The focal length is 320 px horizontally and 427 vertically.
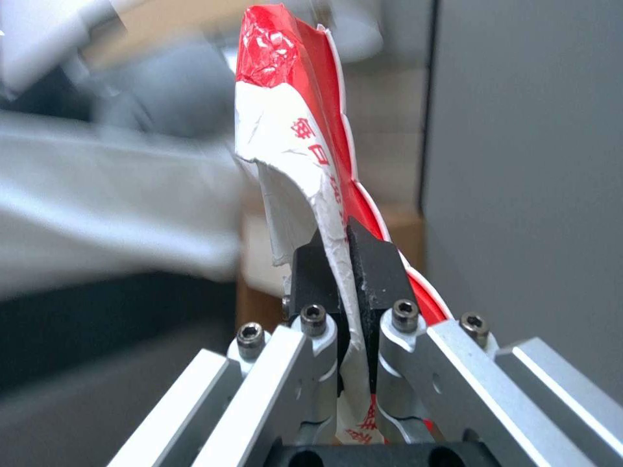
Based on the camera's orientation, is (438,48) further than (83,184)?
Yes

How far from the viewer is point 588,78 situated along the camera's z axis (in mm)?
633

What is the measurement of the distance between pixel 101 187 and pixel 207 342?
0.38 meters

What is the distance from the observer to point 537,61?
2.242 ft

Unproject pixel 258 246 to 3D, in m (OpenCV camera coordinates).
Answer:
(-0.131, 0.021, 0.769)

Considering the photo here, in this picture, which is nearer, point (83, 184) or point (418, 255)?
point (83, 184)

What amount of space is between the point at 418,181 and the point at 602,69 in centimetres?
39.7

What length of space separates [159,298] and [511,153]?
84.1 centimetres

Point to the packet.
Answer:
[292,130]

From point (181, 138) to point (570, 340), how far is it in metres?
0.96

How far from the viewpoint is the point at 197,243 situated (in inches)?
28.70

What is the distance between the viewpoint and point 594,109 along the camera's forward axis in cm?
63.1

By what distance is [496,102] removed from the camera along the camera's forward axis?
0.74 m

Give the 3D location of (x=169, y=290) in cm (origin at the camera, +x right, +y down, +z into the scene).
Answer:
(-33.0, 9.5, 72.5)

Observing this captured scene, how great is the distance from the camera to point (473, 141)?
771 millimetres

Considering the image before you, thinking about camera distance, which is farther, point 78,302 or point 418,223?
point 418,223

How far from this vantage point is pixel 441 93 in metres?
0.81

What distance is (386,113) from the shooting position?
2.928ft
